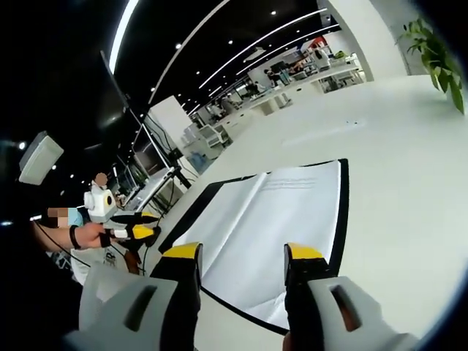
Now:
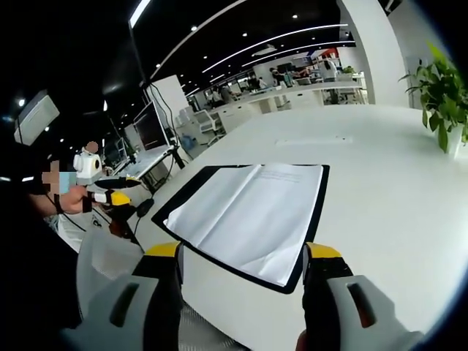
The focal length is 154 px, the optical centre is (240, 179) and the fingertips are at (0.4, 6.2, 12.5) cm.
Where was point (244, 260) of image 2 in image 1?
[253, 302]
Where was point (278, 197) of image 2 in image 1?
[291, 211]
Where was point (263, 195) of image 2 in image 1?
[272, 211]
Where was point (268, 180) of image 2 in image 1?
[276, 191]
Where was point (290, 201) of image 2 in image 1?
[307, 213]
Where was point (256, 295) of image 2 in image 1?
[266, 342]
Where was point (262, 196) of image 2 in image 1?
[272, 212]
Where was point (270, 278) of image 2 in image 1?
[283, 323]
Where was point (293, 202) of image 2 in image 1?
[310, 214]
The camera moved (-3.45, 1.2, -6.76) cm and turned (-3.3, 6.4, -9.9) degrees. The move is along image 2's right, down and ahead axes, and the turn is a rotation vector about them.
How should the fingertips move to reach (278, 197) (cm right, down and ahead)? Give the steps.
In image 1: (291, 211)
Lens distortion: small
Corrected for the turn = (291, 211) rotated by (3.3, -6.4, 9.9) degrees = (267, 208)
Shift in x = 267 - 278 = -11 px
Pixels from centre = 267 - 240 = 27 px
Depth = (focal length · move right - pixels from centre · move ahead) / shift = (154 · (-3.45) - 27 · (-6.76)) / (-11) = (-531.3 - (-182.52)) / (-11) = -348.78 / (-11) = 31.7 cm
Right of the camera ≈ 8.0 cm
Down from the camera ≈ 4.0 cm
Offset = (right, down, depth) - fingertips = (8.0, 4.0, 31.7) - (0.4, 6.2, 12.5) = (7.6, -2.2, 19.2) cm
If I closed now, would that point be between the fingertips? no
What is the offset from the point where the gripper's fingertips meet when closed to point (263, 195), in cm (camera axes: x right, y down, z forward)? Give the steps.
In image 1: (272, 211)
Lens distortion: small
Corrected for the turn = (272, 211) rotated by (3.3, -6.4, 9.9) degrees = (249, 205)
Shift in x = 249 - 263 = -14 px
Pixels from centre = 249 - 240 = 9 px
Depth = (focal length · move right - pixels from centre · move ahead) / shift = (154 · (-3.45) - 9 · (-6.76)) / (-14) = (-531.3 - (-60.84)) / (-14) = -470.46 / (-14) = 33.6 cm
Right of the camera ≈ 5.2 cm
Down from the camera ≈ 3.7 cm
Offset = (right, down, depth) - fingertips = (5.2, 3.7, 33.6) - (0.4, 6.2, 12.5) = (4.8, -2.5, 21.1) cm
If I closed now, would that point be between the fingertips? no
